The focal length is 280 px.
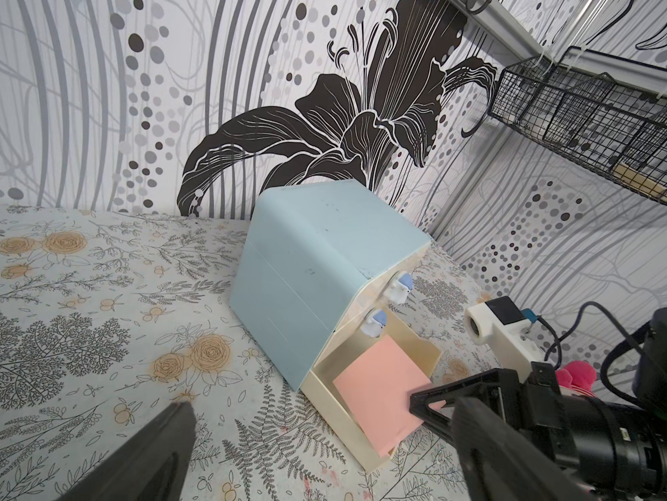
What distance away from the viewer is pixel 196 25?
324mm

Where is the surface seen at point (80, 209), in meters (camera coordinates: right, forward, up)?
(-0.348, 0.368, 0.052)

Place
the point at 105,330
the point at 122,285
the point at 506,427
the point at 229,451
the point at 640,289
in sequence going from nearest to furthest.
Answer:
the point at 506,427
the point at 229,451
the point at 105,330
the point at 122,285
the point at 640,289

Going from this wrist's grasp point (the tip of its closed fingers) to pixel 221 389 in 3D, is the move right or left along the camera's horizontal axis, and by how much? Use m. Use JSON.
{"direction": "left", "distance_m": 0.108}

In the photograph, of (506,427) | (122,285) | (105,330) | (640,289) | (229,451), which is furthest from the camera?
(640,289)

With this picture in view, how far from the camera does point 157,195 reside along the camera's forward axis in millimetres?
410

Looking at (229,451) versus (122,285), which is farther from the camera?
(122,285)

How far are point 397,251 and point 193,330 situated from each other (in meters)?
0.239

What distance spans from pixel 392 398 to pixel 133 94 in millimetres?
437

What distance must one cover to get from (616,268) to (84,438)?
83.1 cm

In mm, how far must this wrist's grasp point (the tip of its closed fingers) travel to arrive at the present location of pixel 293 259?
169

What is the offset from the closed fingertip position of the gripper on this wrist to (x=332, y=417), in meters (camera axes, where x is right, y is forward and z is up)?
(0.004, 0.188, -0.106)

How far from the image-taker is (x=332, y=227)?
0.263 m

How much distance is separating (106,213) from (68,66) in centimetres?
16.6

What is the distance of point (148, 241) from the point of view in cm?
37.3

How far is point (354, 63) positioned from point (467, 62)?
0.249 meters

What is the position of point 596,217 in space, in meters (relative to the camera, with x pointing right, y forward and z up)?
(0.526, 0.592, 0.061)

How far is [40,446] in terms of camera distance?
19.5 cm

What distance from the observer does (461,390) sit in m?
0.247

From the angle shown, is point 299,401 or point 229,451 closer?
point 229,451

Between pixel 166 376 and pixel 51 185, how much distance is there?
0.937 ft

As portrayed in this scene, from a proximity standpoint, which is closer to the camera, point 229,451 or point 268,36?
point 229,451

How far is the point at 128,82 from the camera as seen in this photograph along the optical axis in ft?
1.059

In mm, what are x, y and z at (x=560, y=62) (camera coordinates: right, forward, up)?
(464, 604, 361)

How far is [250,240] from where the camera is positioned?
28.9cm

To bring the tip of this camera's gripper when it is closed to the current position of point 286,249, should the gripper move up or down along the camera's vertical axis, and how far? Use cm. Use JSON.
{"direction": "up", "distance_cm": 5.2}

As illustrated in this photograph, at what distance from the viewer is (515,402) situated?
8.80 inches
